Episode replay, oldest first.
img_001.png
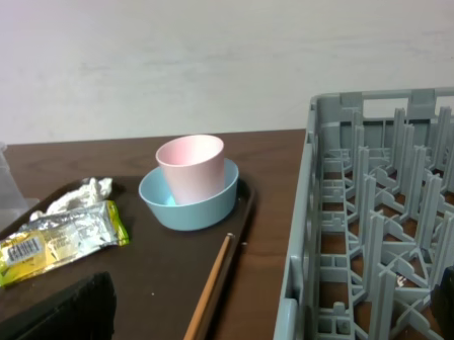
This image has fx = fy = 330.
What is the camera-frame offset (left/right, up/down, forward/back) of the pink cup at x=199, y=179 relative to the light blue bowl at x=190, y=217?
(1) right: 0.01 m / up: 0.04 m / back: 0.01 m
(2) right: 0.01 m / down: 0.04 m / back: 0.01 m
(1) right: 0.01 m / up: 0.04 m / back: 0.01 m
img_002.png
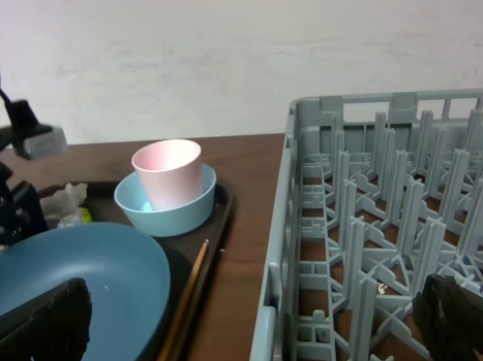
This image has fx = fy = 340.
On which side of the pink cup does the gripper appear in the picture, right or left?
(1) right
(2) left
(1) right
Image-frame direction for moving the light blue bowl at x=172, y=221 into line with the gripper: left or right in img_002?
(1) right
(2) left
(1) right
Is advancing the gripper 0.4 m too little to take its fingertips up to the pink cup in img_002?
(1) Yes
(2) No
(2) No
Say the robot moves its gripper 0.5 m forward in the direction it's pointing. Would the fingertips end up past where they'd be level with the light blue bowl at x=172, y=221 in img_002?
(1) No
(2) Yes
(2) Yes
